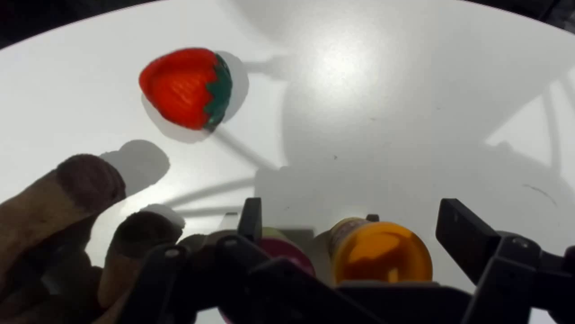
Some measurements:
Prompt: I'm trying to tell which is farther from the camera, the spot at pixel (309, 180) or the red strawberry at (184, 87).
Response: the spot at pixel (309, 180)

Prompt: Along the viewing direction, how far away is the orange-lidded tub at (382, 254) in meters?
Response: 0.164 m

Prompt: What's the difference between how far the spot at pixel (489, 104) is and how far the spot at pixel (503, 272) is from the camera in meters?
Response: 0.134 m

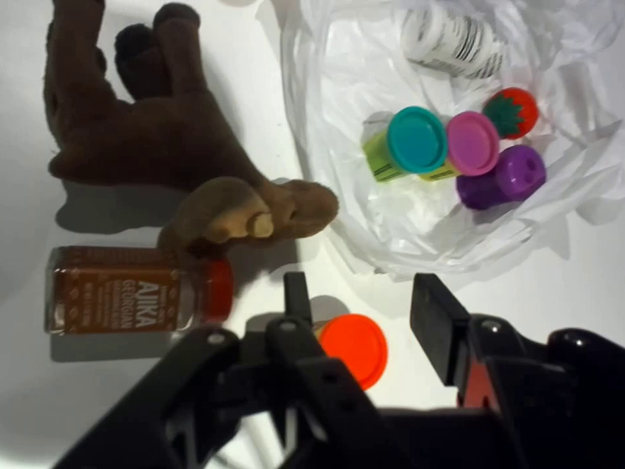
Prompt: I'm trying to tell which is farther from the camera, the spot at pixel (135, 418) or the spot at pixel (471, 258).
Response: the spot at pixel (471, 258)

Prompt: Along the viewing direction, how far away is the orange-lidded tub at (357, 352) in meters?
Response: 0.322 m

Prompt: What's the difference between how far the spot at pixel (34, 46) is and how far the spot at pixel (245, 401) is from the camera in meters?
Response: 0.188 m

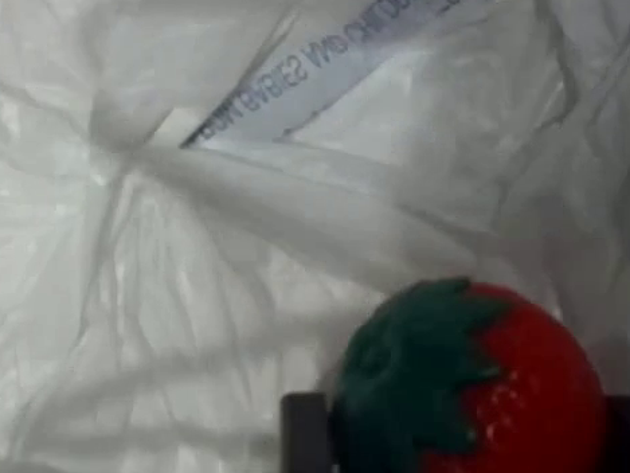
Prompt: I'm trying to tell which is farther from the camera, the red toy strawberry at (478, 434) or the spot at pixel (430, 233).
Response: the spot at pixel (430, 233)

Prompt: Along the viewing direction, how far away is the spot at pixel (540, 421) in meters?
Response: 0.146 m

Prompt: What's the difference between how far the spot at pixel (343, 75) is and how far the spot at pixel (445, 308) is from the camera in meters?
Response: 0.042 m

